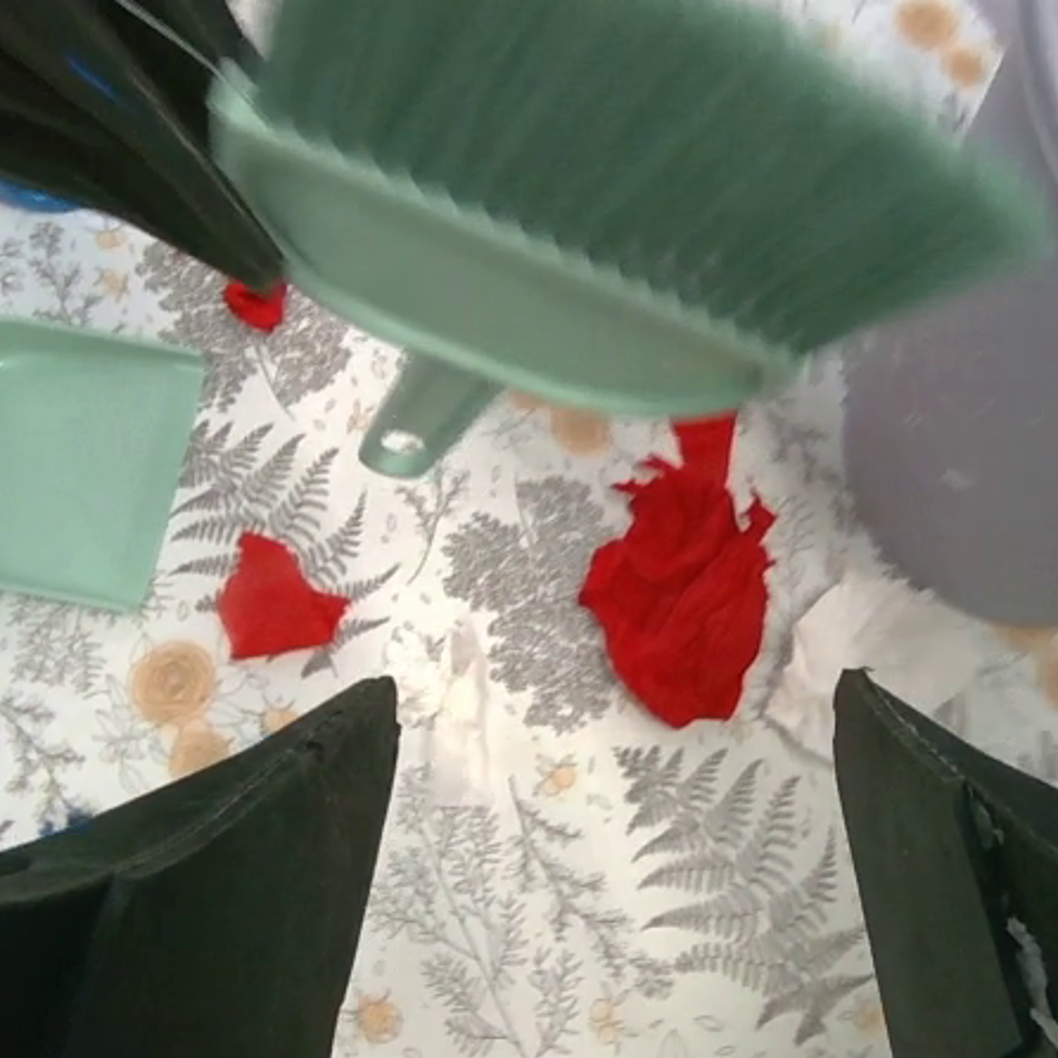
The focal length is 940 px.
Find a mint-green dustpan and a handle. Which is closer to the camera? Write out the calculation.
Mint-green dustpan: at (32, 449), depth: about 47.2 cm
Handle: at (437, 402), depth: about 24.5 cm
Depths: 24.5 < 47.2
Answer: handle
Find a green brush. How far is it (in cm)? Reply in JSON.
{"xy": [620, 207], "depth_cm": 15.8}
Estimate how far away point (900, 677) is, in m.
0.464
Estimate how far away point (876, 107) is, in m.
0.130
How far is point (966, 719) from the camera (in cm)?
46.6
